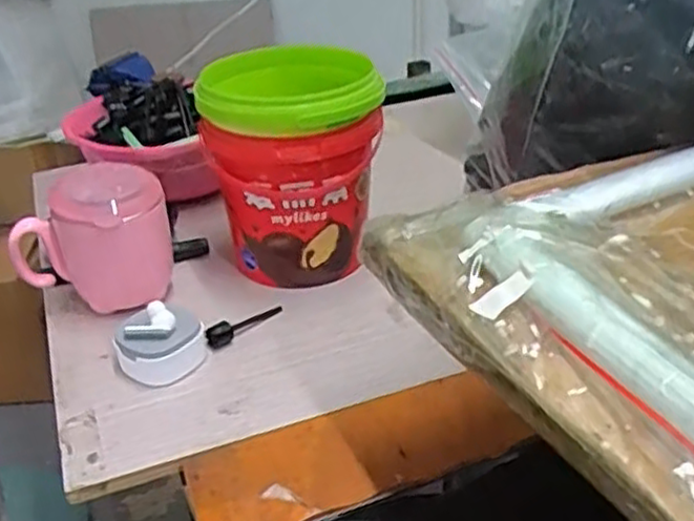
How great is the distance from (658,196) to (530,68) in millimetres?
131

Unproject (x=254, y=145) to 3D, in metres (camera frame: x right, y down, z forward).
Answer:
(-0.064, -0.079, 0.511)

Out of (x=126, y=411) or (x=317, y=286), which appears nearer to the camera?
(x=126, y=411)

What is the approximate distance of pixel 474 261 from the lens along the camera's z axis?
314 mm

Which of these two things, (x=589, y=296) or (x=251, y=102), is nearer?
(x=589, y=296)

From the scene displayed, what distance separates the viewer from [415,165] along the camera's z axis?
2.867ft

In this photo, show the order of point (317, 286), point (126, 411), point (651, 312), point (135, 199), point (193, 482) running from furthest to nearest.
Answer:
point (317, 286) → point (135, 199) → point (126, 411) → point (193, 482) → point (651, 312)

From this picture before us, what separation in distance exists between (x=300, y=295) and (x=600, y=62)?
26.8cm

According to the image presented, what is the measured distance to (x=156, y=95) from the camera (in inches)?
27.46

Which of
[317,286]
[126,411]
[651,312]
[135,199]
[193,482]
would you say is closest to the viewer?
[651,312]

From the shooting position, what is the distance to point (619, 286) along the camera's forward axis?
0.944 ft

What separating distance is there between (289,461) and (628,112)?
27.7 cm

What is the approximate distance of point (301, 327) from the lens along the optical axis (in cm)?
53.6

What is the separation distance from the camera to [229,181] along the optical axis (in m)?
0.541

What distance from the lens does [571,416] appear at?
0.247 meters

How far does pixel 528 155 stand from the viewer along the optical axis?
1.574ft

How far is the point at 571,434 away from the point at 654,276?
9.1 cm

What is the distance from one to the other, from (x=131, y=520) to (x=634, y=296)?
48.04 inches

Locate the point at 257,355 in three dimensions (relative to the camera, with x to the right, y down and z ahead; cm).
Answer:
(-6.1, 6.5, 50.7)

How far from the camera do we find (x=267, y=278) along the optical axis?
1.893ft

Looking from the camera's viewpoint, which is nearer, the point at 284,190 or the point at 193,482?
the point at 193,482

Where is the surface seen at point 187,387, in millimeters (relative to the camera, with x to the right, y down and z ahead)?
(-104, 83, 484)

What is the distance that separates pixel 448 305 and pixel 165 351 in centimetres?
23.6
